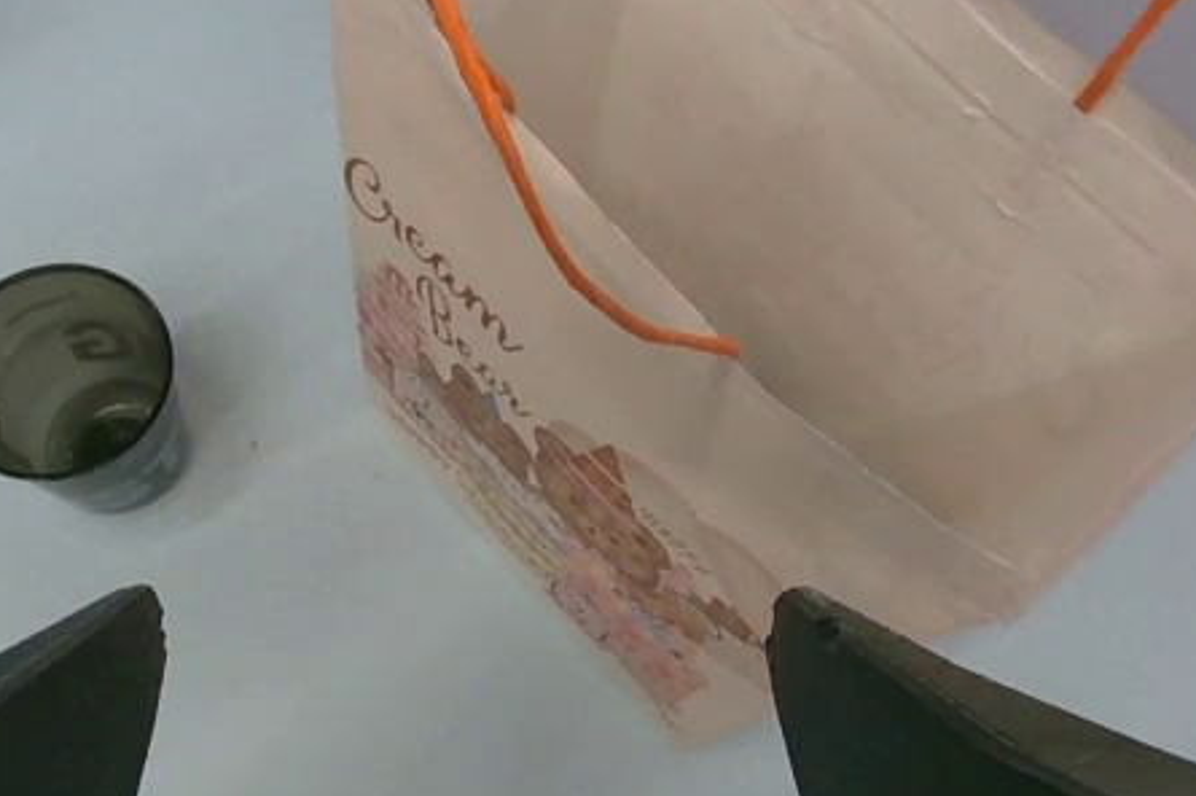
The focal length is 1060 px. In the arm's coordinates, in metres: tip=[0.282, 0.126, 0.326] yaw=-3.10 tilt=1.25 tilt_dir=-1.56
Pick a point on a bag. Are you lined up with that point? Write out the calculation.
Bag: at (772, 281)
Spot straight below the gripper: (423, 792)
Gap right in the picture ≈ 0.125 m
Gap up in the picture ≈ 0.172 m
Picture right, in the arm's axes = (cos(yaw), sin(yaw)) = (cos(-3.10), sin(-3.10)) = (-0.999, -0.042)
Picture up, in the arm's axes = (-sin(yaw), cos(yaw)) = (0.042, -0.999)
Move = gap right × picture right + gap up × picture up = 0.125 × (-0.999, -0.042) + 0.172 × (0.042, -0.999) = (-0.118, -0.177) m
New position = tip + move = (0.282, 0.126) + (-0.118, -0.177) = (0.164, -0.051) m
Distance to move = √((-0.118)² + (-0.177)²) = 0.213 m
Lined up (within 0.02 m)? 0.213 ≥ 0.02, so no
